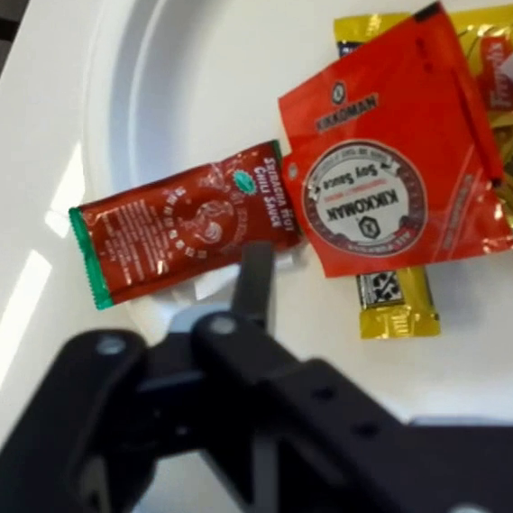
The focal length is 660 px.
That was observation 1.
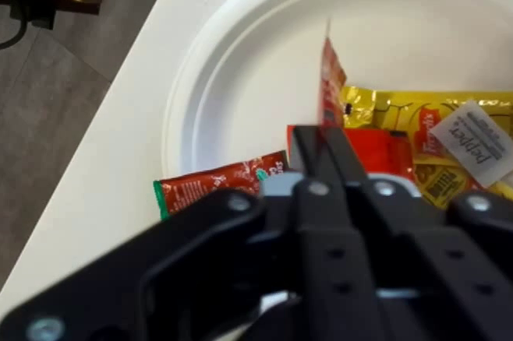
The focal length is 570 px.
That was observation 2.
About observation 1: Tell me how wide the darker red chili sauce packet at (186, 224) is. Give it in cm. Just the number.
3.5
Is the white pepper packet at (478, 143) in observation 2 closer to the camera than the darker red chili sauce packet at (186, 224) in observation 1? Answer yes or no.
no
